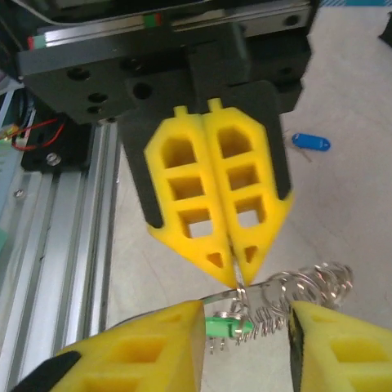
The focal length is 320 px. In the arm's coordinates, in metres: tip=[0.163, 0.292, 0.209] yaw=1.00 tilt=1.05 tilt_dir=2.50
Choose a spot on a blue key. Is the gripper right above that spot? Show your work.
Blue key: pixel (311, 143)
Spot straight below the gripper: (219, 378)
Error right in the image ≈ 0.104 m
Error up in the image ≈ 0.252 m
Image right, in the arm's axes = (cos(yaw), sin(yaw)) = (cos(1.00), sin(1.00)) = (0.540, 0.841)
Image up, in the arm's axes = (-sin(yaw), cos(yaw)) = (-0.841, 0.540)
Move = error right × image right + error up × image up = 0.104 × (0.540, 0.841) + 0.252 × (-0.841, 0.540) = (-0.156, 0.224) m
Target = tip + move = (0.163, 0.292) + (-0.156, 0.224) = (0.007, 0.516) m
Length of the move = √((-0.156)² + 0.224²) = 0.273 m
Lined up (within 0.02 m)? 0.273 ≥ 0.02, so no
